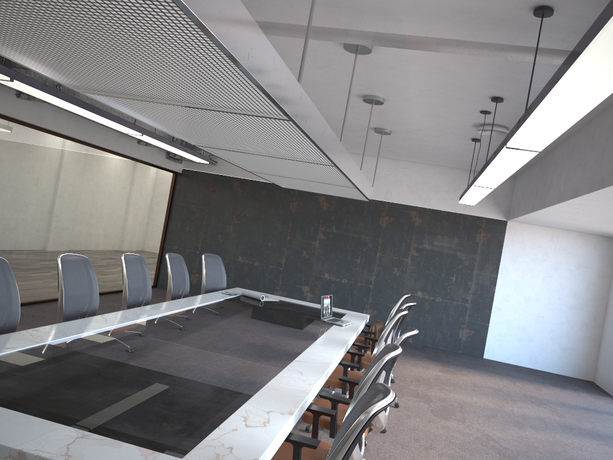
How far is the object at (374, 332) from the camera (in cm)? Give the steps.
Opposite edges: (382, 322), (371, 344)
Actual span ≈ 31.6 cm
Apparent span = √((382 − 371)² + (344 − 322)²) = 25 px
Focal length ≈ 530 px
Depth = focal length × actual span / apparent span = 530 × 31.6 / 25 = 669.9 cm
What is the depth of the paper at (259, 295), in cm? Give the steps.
Opposite edges: (240, 292), (279, 301)
Actual span ≈ 51.1 cm
Apparent span = √((279 − 240)² + (301 − 292)²) = 40 px
Depth = focal length × actual span / apparent span = 530 × 51.1 / 40 = 677.1 cm
